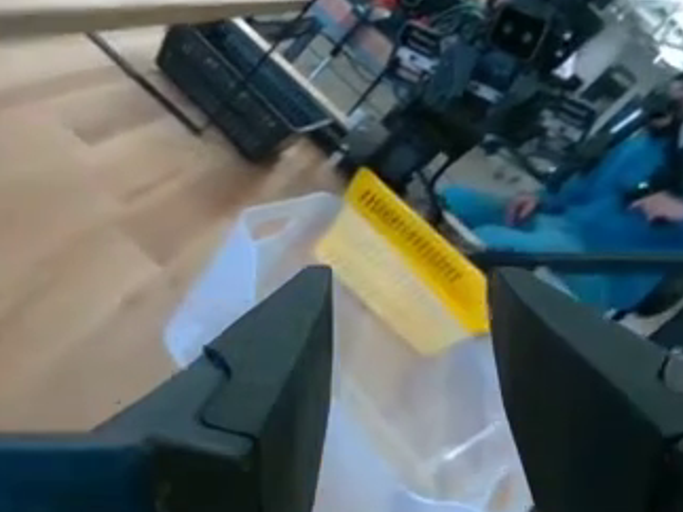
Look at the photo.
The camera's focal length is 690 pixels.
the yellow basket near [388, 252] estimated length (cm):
14.8
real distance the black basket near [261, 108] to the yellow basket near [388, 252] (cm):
17.3
